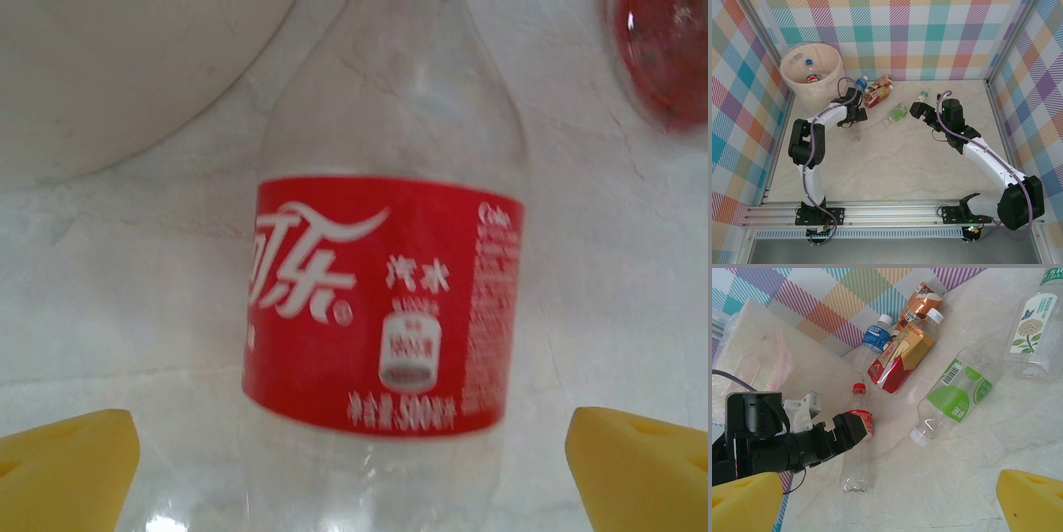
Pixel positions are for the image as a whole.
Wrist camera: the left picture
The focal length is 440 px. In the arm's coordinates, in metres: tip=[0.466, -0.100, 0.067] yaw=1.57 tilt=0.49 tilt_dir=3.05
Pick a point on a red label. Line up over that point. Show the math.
Red label: pixel (382, 321)
Where the gripper would land: (351, 432)
Error right in the image ≈ 0.004 m
Error up in the image ≈ 0.026 m
Image right, in the arm's axes = (cos(yaw), sin(yaw)) = (cos(1.57), sin(1.57)) = (0.001, 1.000)
Image up, in the arm's axes = (-sin(yaw), cos(yaw)) = (-1.000, 0.001)
Move = error right × image right + error up × image up = 0.004 × (0.001, 1.000) + 0.026 × (-1.000, 0.001) = (-0.026, 0.004) m
Goal = tip + move = (0.466, -0.100) + (-0.026, 0.004) = (0.440, -0.096) m
Distance to move = √((-0.026)² + 0.004²) = 0.026 m
Lined up already (within 0.02 m)? 0.026 ≥ 0.02, so no
